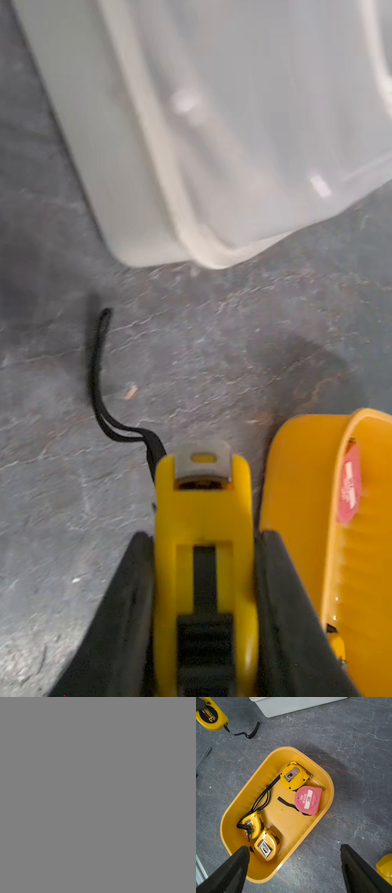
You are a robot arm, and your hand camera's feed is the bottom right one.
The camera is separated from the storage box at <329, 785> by 20 cm.
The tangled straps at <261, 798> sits 22 cm from the gripper's fingertips.
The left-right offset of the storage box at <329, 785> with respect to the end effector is 6 cm right.
